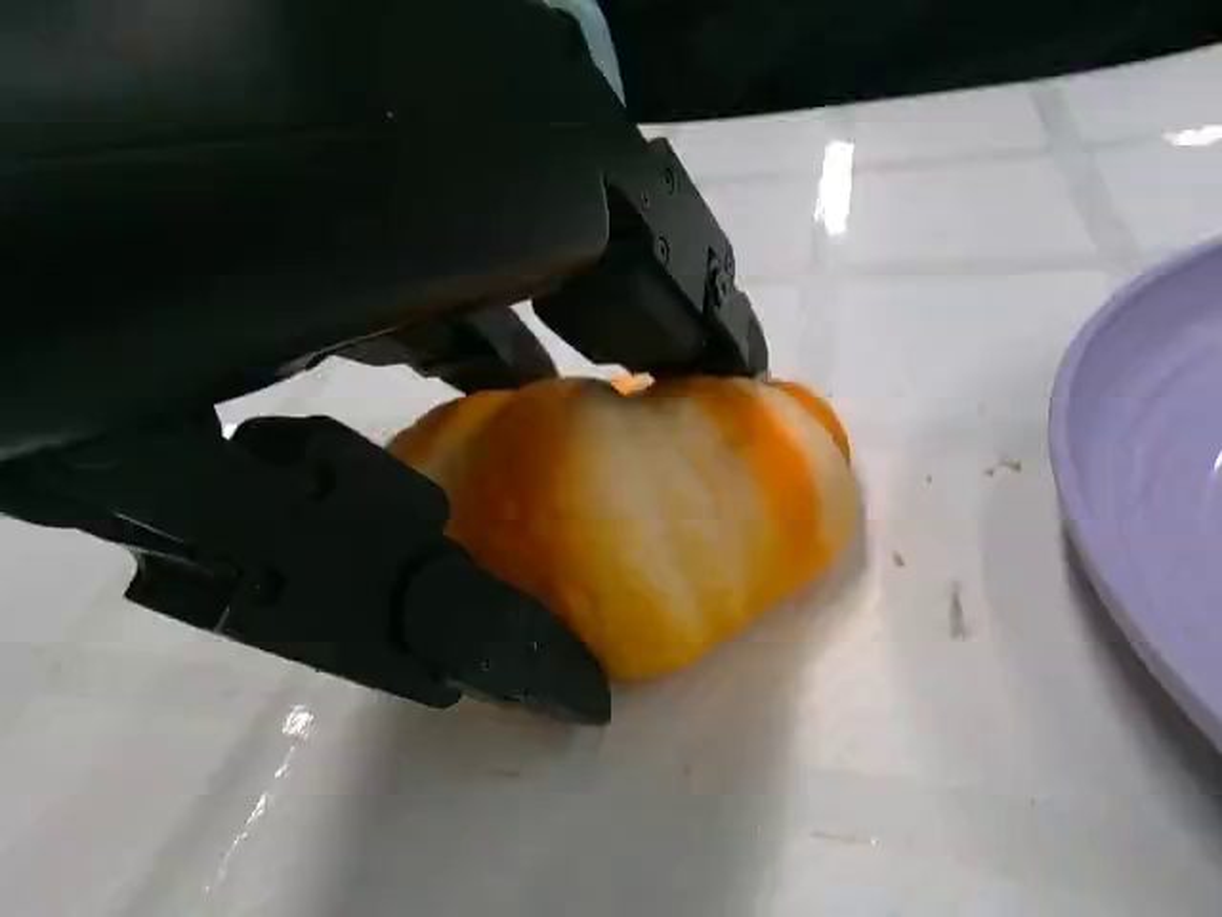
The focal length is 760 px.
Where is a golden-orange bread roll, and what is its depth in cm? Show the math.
Location: (659, 511)
Edges: (575, 379), (745, 626)
Apparent span = sqrt((745 - 575)^2 + (626 - 379)^2) = 300 px
Physical span: about 5.6 cm
Distance from the camera = focal length * physical span / apparent span = 760 * 5.6 / 300 = 14.2 cm
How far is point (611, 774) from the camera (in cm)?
13.7
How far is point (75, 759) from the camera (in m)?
0.165
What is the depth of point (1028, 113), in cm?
32.6
